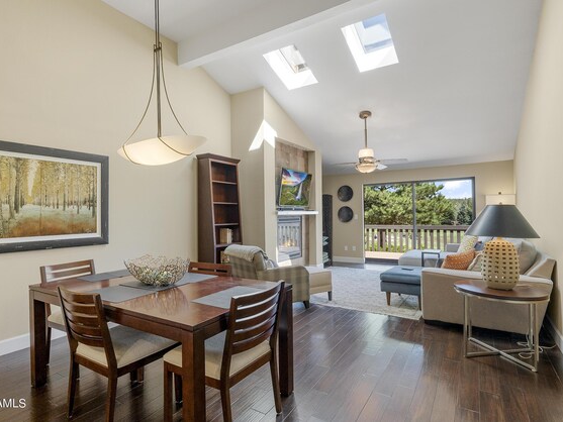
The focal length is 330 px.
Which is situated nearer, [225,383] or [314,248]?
[225,383]

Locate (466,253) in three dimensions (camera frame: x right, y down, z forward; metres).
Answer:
(2.11, 0.49, 3.81)

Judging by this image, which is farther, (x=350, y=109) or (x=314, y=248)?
(x=314, y=248)

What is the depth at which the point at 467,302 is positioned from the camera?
2969mm

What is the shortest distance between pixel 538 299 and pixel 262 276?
2520 millimetres

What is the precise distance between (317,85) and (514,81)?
276 cm

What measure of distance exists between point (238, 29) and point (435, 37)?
246 cm

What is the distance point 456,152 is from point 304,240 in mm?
3598

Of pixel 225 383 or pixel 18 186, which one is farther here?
pixel 18 186

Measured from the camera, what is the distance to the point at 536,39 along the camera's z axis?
4.03 m

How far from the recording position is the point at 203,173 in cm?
486

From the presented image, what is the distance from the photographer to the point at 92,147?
11.8 feet

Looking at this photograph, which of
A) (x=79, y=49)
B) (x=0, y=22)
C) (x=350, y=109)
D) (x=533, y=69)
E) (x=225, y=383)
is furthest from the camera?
(x=350, y=109)

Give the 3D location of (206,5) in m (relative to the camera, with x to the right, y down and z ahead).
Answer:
(-0.90, -2.46, 3.88)

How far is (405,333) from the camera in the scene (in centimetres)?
344

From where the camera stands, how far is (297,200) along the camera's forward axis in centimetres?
646

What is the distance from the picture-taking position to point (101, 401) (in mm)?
2191

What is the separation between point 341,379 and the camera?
251 cm

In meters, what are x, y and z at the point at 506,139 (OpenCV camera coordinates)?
(4.13, -1.31, 6.15)

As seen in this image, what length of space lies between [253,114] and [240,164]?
2.80 feet

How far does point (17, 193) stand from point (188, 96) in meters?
2.65

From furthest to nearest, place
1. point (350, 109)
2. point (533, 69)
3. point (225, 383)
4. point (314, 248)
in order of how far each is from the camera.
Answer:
point (314, 248), point (350, 109), point (533, 69), point (225, 383)

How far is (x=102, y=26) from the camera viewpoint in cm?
375
